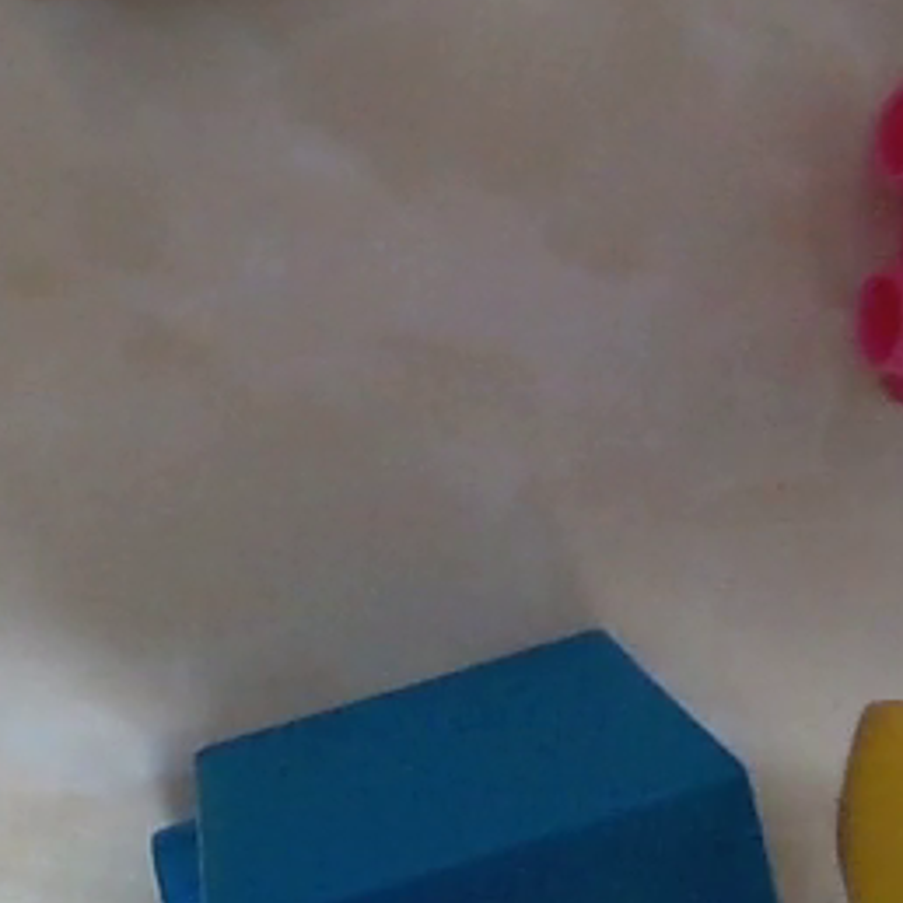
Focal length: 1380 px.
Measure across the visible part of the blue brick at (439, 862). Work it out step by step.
Actual span ≈ 4.7 cm
Edges: (155, 862), (764, 862)
Span in pixels = 764 − 155 = 609 px
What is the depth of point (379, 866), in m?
0.094
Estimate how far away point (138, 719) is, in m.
0.120
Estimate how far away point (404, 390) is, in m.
0.122
